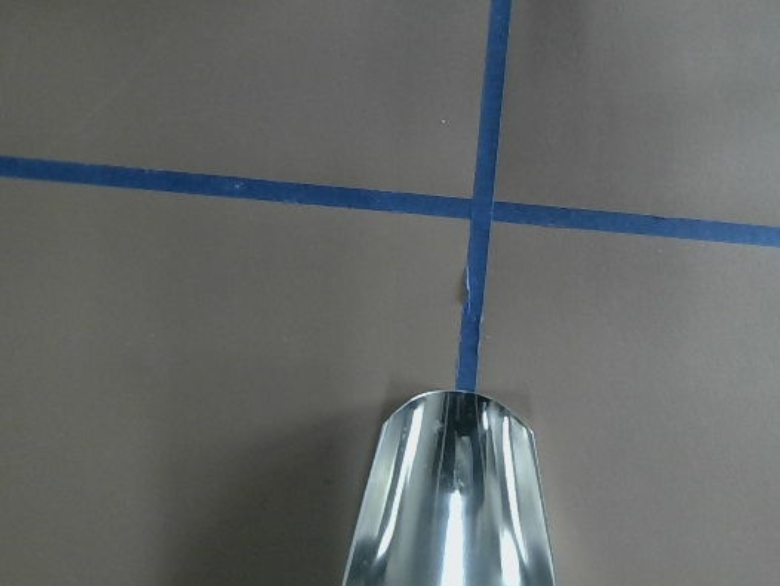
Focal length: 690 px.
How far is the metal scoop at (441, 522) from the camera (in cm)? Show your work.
Real size ≈ 8.7 cm
Endpoints: (358, 522), (544, 522)
Size in the image = 544 − 358 = 186 px
Depth = focal length × real size ÷ size in the image = 690 × 8.7 ÷ 186 = 32.3 cm
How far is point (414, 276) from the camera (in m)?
0.336
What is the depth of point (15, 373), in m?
0.325
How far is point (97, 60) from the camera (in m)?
0.327
